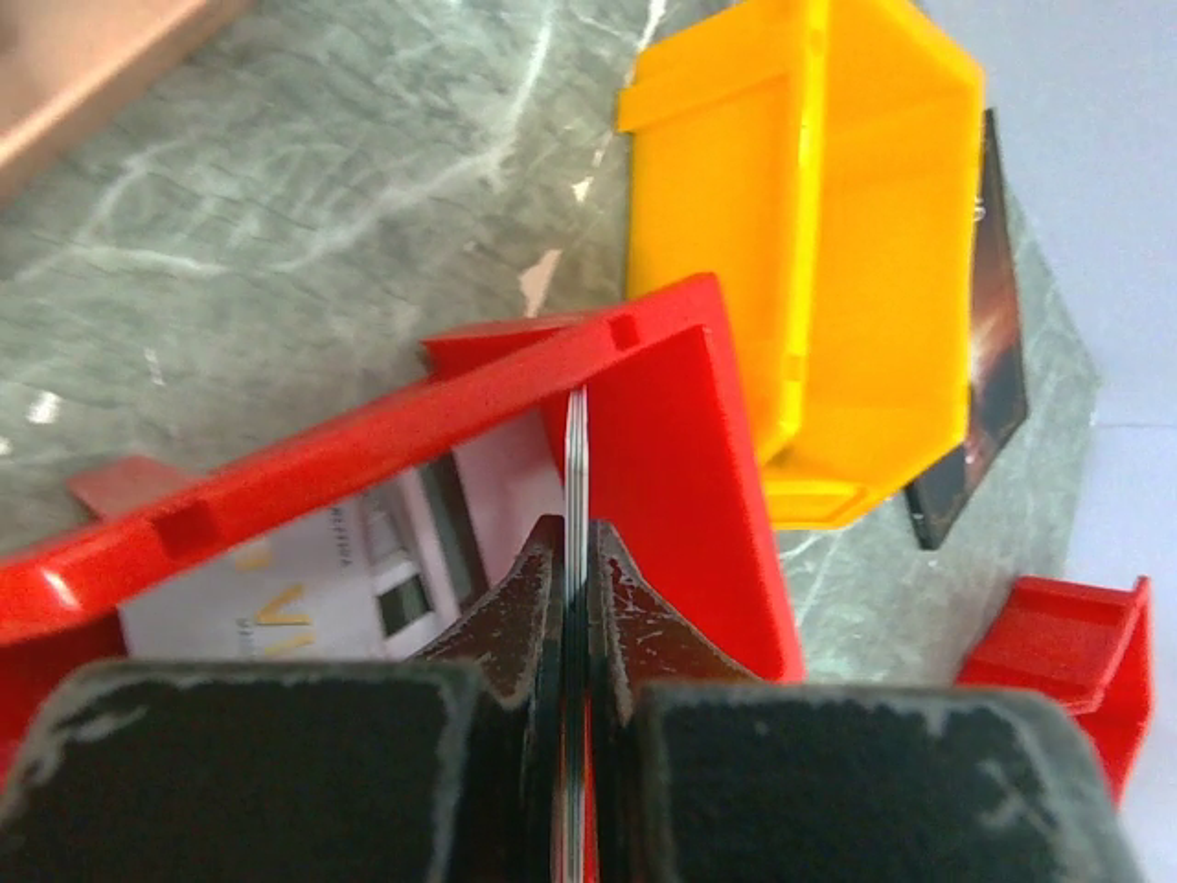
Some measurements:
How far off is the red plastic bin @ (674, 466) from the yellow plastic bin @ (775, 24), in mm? about 126 mm
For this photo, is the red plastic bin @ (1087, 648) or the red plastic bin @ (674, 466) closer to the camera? the red plastic bin @ (674, 466)
